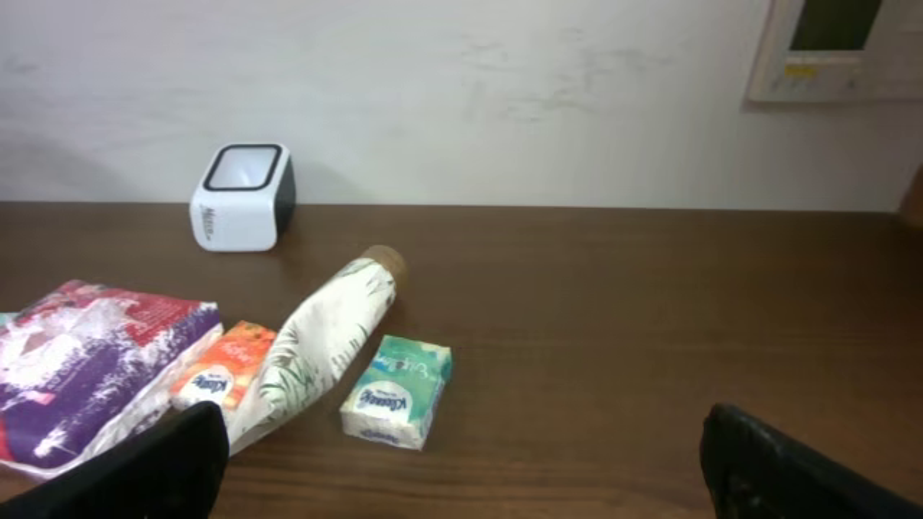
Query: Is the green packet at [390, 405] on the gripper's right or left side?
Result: left
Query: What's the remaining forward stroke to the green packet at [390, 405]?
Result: 0.150 metres
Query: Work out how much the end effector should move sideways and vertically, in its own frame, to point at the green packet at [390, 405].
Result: 0.042 metres left / 0.130 metres down
